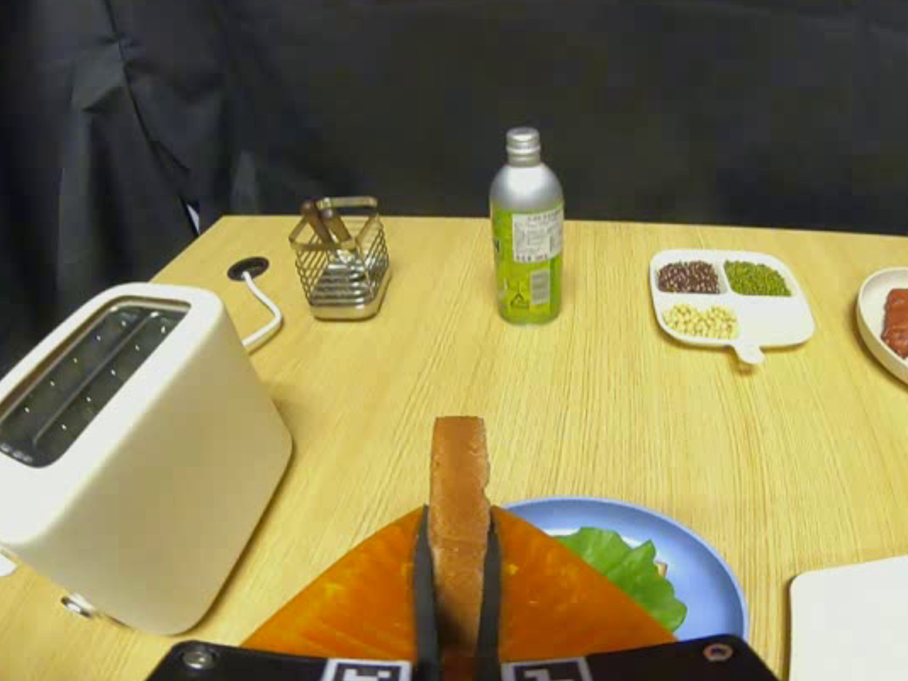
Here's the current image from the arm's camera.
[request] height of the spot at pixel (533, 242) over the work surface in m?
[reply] 0.103
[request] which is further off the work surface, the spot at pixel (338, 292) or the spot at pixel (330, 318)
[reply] spot at pixel (338, 292)
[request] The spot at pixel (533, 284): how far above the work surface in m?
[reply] 0.053
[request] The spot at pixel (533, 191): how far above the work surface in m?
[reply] 0.154
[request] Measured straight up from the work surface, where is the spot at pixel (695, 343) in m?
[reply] 0.000
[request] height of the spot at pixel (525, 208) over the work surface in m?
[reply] 0.139
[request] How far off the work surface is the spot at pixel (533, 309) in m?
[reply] 0.021
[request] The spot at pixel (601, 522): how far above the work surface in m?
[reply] 0.024
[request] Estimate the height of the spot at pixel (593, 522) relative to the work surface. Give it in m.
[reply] 0.024
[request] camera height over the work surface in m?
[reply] 0.348
